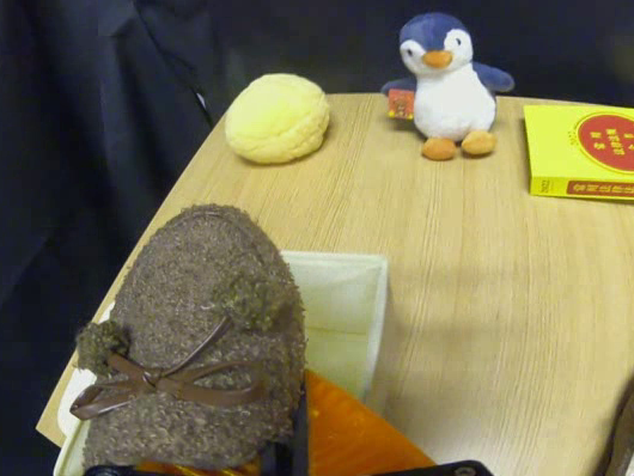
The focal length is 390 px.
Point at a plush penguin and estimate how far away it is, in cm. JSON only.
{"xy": [446, 86], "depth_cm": 46.4}
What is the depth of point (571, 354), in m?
0.287
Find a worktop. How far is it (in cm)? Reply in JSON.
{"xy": [522, 319], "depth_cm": 33.4}
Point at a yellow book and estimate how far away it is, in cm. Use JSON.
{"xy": [613, 154], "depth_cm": 36.7}
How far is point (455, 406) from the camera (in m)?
0.301
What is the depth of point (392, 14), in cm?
60.7
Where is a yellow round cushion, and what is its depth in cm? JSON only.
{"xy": [276, 117], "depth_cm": 53.6}
